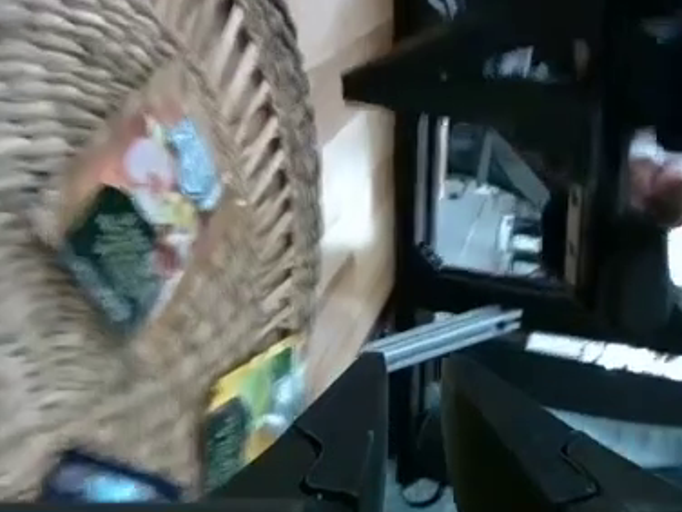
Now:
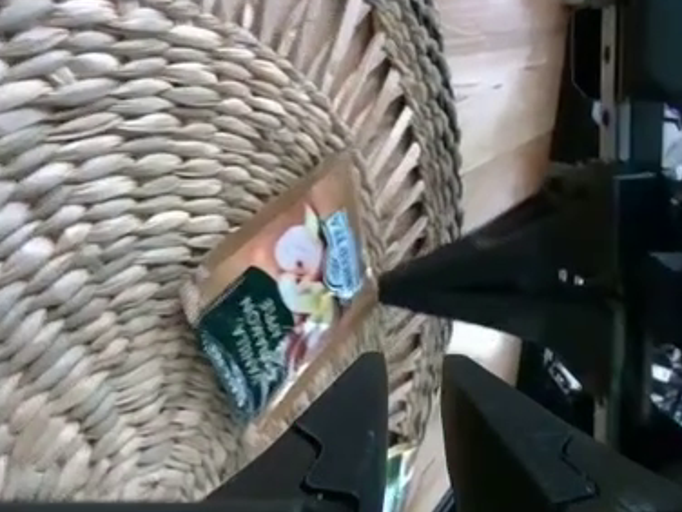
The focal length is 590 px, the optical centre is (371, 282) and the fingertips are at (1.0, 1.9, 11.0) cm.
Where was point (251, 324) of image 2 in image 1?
[115, 240]
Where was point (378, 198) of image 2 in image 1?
[223, 103]
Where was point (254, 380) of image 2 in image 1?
[129, 294]
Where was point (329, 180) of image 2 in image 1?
[168, 90]
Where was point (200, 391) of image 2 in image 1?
[77, 312]
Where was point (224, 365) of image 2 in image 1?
[95, 284]
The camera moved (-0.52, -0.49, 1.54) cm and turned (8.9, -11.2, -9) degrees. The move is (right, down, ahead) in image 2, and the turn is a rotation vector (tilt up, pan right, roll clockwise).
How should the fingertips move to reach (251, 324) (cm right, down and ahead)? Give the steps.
In image 1: (115, 240)
Lens distortion: small
Corrected for the turn = (115, 240) rotated by (-8.9, 11.2, 9) degrees = (245, 303)
Parallax in y = 303 - 324 = -21 px
Pixels from centre = 303 - 282 = 21 px
Depth = (focal length × move down - pixels from centre × move ahead) / parallax = (590 × (-0.49) - 21 × 1.54) / (-21) = (-289.1 - 32.34) / (-21) = -321.44 / (-21) = 15.3 cm
Right of the camera = (x - centre x) × depth / focal length = (251 - 371) × 15.3 / 590 = -3.1 cm
Down from the camera = (y - centre y) × depth / focal length = (324 - 282) × 15.3 / 590 = 1.1 cm
Offset = (right, down, depth) - fingertips = (-3.1, 1.1, 15.3) - (1.0, 1.9, 11.0) = (-4.1, -0.8, 4.3) cm
Between the fingers? no
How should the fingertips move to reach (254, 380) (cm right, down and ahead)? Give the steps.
In image 1: (129, 294)
Lens distortion: small
Corrected for the turn = (129, 294) rotated by (-8.9, 11.2, 9) degrees = (247, 356)
Parallax in y = 356 - 380 = -24 px
Pixels from centre = 356 - 282 = 74 px
Depth = (focal length × move down - pixels from centre × move ahead) / parallax = (590 × (-0.49) - 74 × 1.54) / (-24) = (-289.1 - 113.96) / (-24) = -403.06 / (-24) = 16.8 cm
Right of the camera = (x - centre x) × depth / focal length = (254 - 371) × 16.8 / 590 = -3.3 cm
Down from the camera = (y - centre y) × depth / focal length = (380 - 282) × 16.8 / 590 = 2.8 cm
Offset = (right, down, depth) - fingertips = (-3.3, 2.8, 16.8) - (1.0, 1.9, 11.0) = (-4.3, 0.9, 5.8) cm
Between the fingers? no
